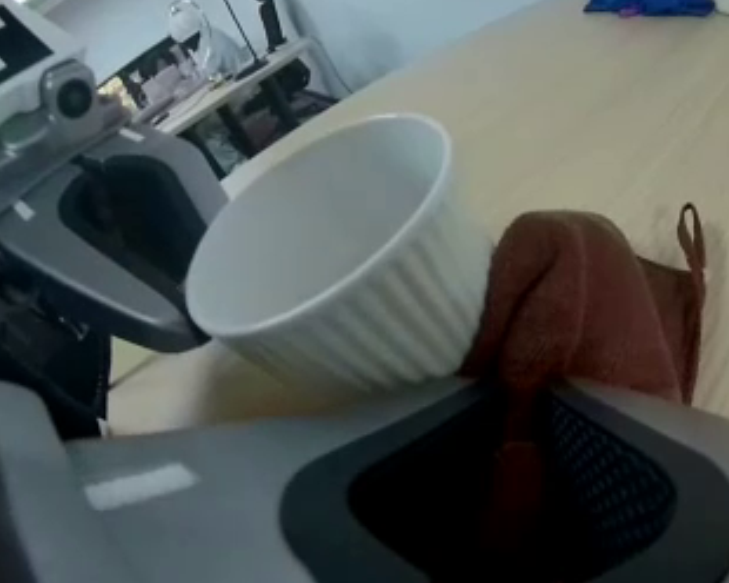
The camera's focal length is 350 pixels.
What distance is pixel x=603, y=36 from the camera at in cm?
Approx. 29.2 centimetres
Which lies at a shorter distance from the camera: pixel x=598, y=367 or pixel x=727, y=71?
Pixel x=598, y=367
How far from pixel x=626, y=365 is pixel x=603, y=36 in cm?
Approx. 44.0 centimetres
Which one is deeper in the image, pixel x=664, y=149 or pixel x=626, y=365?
Pixel x=664, y=149
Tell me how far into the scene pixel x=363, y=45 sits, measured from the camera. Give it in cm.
Approx. 184.7 centimetres
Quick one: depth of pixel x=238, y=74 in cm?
Approx. 159.1 centimetres
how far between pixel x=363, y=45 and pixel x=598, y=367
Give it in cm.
Approx. 226.7 centimetres
